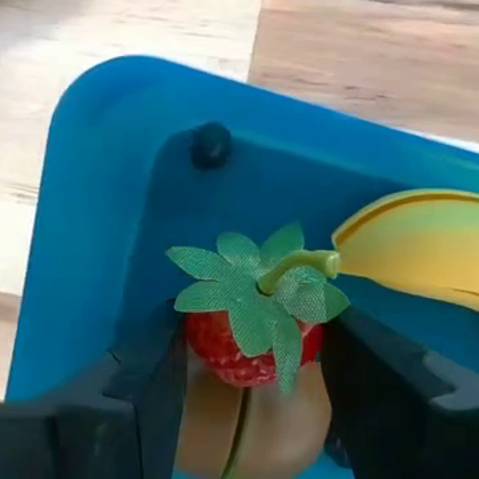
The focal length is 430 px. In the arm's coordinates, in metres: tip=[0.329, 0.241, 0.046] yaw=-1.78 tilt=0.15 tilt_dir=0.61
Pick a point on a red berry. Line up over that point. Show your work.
Red berry: pixel (245, 371)
Spot straight below the gripper: (259, 312)
Offset right in the picture ≈ -0.003 m
Offset up in the picture ≈ -0.006 m
Picture right, in the arm's axes = (cos(yaw), sin(yaw)) = (cos(-1.78), sin(-1.78)) = (-0.208, -0.978)
Picture up, in the arm's axes = (-sin(yaw), cos(yaw)) = (0.978, -0.208)
Move = offset right × picture right + offset up × picture up = -0.003 × (-0.208, -0.978) + (-0.006) × (0.978, -0.208) = (-0.005, 0.004) m
Target = tip + move = (0.329, 0.241) + (-0.005, 0.004) = (0.324, 0.245) m
Length of the move = √((-0.005)² + 0.004²) = 0.006 m
Lined up to begin with (within 0.02 m)? 0.006 < 0.02, so yes
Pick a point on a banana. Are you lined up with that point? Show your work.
Banana: pixel (450, 245)
Spot straight below the gripper: (259, 312)
Offset right in the picture ≈ 0.052 m
Offset up in the picture ≈ 0.013 m
Picture right, in the arm's axes = (cos(yaw), sin(yaw)) = (cos(-1.78), sin(-1.78)) = (-0.208, -0.978)
Picture up, in the arm's axes = (-sin(yaw), cos(yaw)) = (0.978, -0.208)
Move = offset right × picture right + offset up × picture up = 0.052 × (-0.208, -0.978) + 0.013 × (0.978, -0.208) = (0.002, -0.054) m
Target = tip + move = (0.329, 0.241) + (0.002, -0.054) = (0.331, 0.187) m
Length of the move = √(0.002² + (-0.054)²) = 0.054 m
Lined up (within 0.02 m)? 0.054 ≥ 0.02, so no
